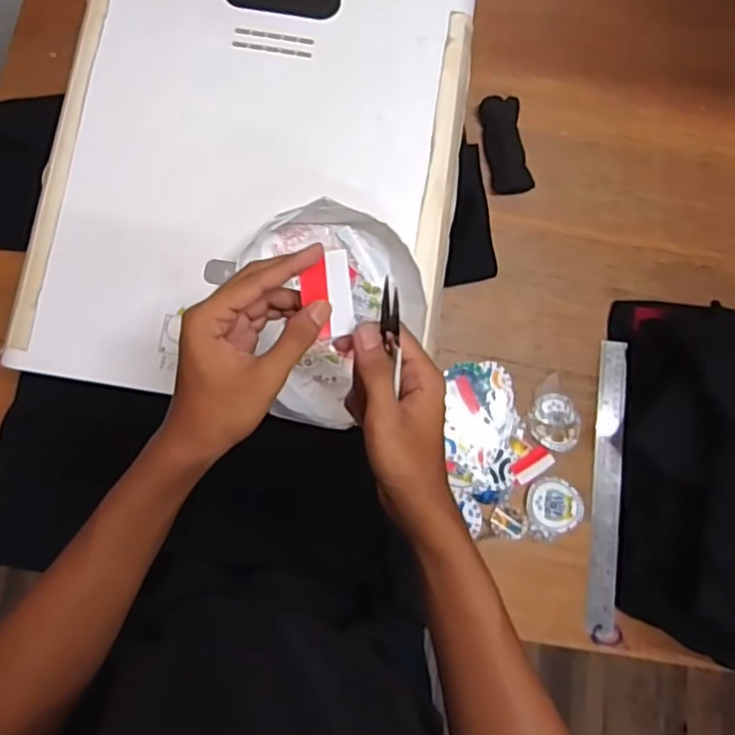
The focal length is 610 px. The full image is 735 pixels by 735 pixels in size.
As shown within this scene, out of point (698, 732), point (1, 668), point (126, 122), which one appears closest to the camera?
point (1, 668)

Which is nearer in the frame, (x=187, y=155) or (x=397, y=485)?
(x=397, y=485)

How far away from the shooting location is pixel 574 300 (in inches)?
31.19

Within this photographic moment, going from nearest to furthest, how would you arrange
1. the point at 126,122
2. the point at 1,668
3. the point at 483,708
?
1. the point at 1,668
2. the point at 483,708
3. the point at 126,122

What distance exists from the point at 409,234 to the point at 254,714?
41.1 centimetres

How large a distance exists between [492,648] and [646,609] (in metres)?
0.379

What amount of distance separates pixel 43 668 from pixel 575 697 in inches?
58.57

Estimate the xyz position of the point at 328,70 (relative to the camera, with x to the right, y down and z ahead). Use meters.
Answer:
(-0.040, -0.306, 0.594)

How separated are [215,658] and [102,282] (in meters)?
0.350

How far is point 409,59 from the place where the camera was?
23.71 inches

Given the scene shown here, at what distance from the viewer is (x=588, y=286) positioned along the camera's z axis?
0.795m

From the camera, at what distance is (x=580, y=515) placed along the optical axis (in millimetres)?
773

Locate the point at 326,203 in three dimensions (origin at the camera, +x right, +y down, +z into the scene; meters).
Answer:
(-0.038, -0.148, 0.535)

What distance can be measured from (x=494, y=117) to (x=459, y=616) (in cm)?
60.2

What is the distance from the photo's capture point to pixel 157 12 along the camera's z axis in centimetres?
56.9

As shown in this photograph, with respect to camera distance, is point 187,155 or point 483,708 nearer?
point 483,708

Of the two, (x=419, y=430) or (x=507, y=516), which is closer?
(x=419, y=430)

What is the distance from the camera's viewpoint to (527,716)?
41.7 cm

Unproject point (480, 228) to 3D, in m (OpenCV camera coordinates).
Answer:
(0.137, -0.176, 0.768)

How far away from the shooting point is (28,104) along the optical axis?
72.3cm

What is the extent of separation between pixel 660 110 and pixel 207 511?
0.785m

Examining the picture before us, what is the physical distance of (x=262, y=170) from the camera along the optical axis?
0.606 metres

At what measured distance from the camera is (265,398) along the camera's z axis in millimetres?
390
